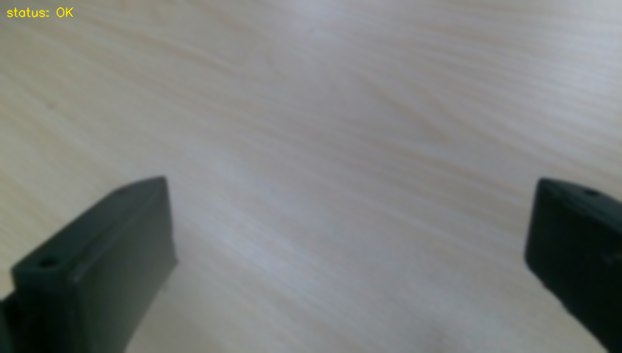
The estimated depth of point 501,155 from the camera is 7.1 inches.
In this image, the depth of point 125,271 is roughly 2.8 inches.
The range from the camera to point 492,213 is 6.6 inches.
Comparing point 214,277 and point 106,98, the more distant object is point 106,98.
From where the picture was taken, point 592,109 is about 7.5 inches away.
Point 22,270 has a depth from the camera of 2.3 inches.
